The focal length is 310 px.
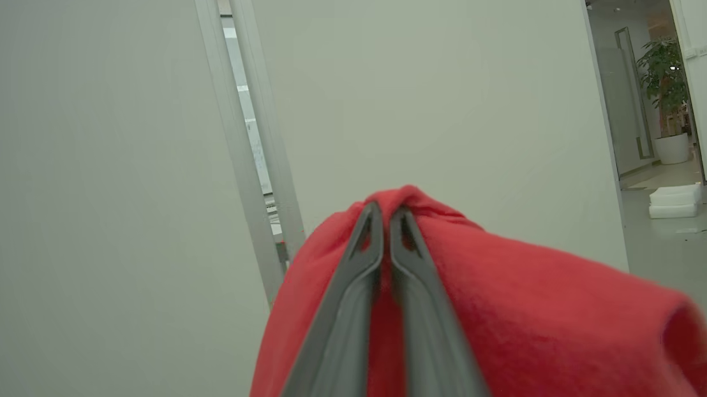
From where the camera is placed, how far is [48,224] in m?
0.428

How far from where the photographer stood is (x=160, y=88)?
1.578 feet

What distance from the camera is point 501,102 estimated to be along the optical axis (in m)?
0.732

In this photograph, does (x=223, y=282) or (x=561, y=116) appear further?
(x=561, y=116)

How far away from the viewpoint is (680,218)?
2214mm

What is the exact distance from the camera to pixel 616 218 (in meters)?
0.875

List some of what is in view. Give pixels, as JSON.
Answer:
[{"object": "red garment", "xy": [541, 334]}]

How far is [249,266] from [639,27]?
5214mm

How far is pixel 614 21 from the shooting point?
3467 millimetres

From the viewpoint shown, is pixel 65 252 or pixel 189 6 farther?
pixel 189 6

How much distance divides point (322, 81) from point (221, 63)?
0.550 feet

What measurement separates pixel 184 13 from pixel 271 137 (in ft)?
0.762

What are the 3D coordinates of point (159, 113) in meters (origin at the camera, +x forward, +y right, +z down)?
(0.479, -0.290, -0.127)

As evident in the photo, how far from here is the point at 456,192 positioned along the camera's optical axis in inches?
26.42

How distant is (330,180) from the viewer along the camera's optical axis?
0.570 m

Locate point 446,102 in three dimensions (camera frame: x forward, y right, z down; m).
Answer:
(0.675, 0.207, -0.212)

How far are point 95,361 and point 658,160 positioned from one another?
5387 millimetres

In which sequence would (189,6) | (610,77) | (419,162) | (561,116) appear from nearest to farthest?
(189,6) < (419,162) < (561,116) < (610,77)
